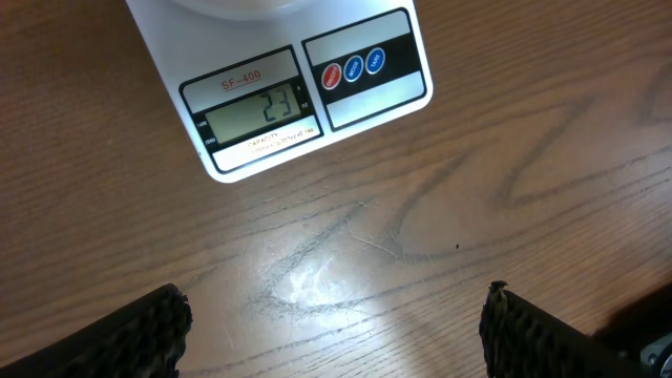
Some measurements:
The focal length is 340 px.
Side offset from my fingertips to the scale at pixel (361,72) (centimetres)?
Right: 1.4 centimetres.
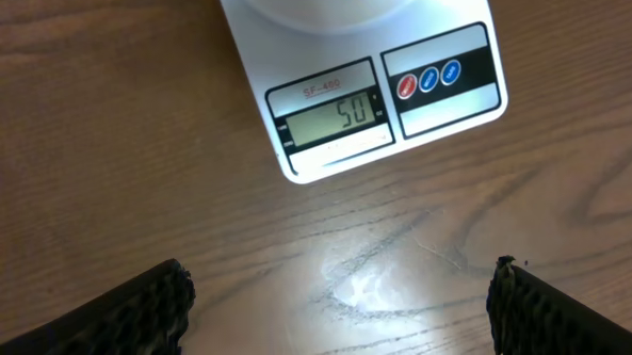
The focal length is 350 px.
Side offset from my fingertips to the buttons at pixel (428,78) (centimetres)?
Right: 5.3 centimetres.
